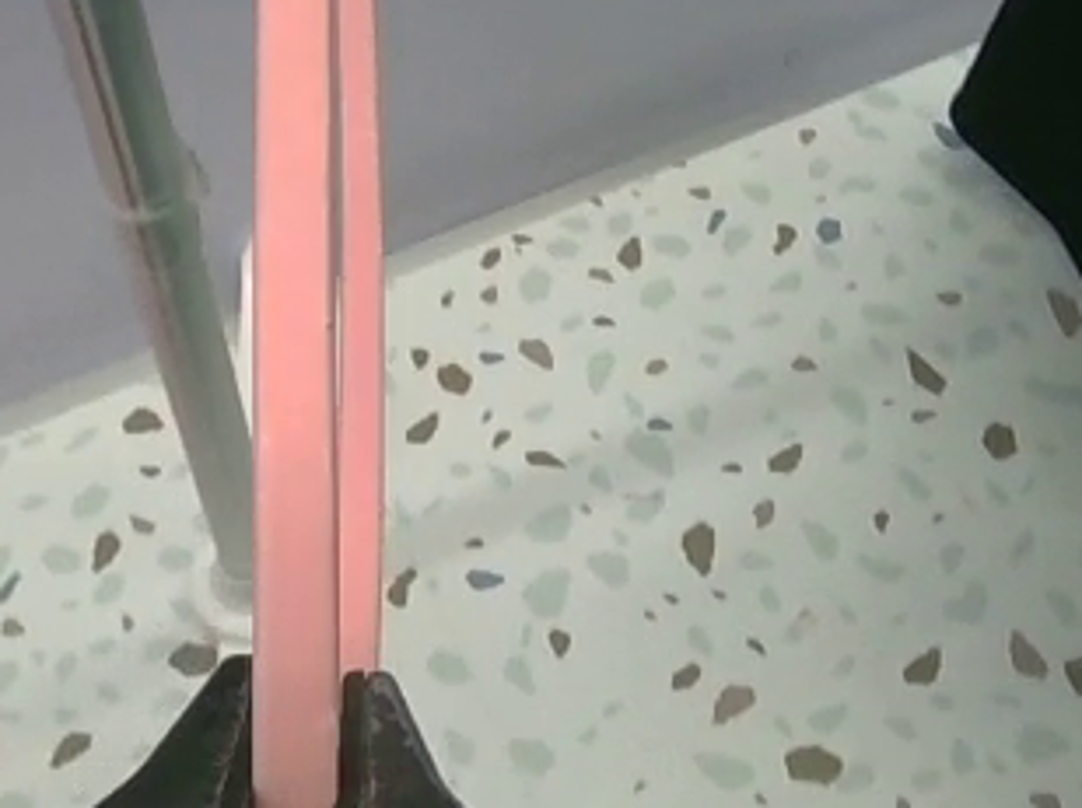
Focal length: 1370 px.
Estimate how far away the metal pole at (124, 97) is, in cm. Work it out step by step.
Physical size ≈ 2.0 cm
Opposite edges: (81, 110), (162, 87)
Apparent size = √((162 - 81)² + (110 - 87)²) = 84 px
Distance from the camera = focal length × physical size / apparent size = 1370 × 2.0 / 84 = 32.6 cm
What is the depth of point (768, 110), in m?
0.71
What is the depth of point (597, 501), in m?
0.60
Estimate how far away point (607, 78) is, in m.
0.67
